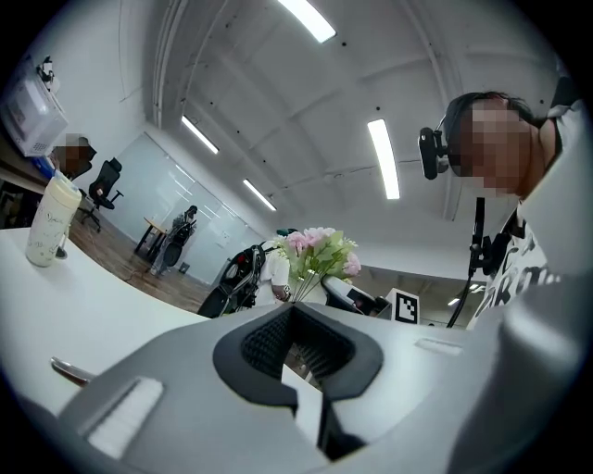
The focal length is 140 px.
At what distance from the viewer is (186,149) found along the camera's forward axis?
3.129m

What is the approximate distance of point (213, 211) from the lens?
12.903ft

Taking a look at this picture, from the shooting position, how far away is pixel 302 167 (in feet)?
11.006

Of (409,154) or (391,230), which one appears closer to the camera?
(409,154)

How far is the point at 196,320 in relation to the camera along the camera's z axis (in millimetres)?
421

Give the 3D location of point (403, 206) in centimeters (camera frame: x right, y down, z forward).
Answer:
(258.1, -68.6, 283.0)

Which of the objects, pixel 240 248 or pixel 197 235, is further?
pixel 240 248

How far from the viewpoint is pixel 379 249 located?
2853 mm

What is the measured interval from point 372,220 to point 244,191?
4.203m

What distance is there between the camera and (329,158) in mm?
2826

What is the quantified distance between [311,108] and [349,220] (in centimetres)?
280.1

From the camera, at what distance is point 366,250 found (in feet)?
9.942

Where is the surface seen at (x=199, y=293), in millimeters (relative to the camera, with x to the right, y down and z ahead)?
(-2220, 1359, 2731)

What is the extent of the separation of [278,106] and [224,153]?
2.411m

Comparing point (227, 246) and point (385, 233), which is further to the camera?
point (227, 246)

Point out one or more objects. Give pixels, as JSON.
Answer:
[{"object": "flowers", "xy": [319, 252]}]

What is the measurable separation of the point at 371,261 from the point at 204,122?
5.527 m

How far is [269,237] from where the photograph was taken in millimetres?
5532
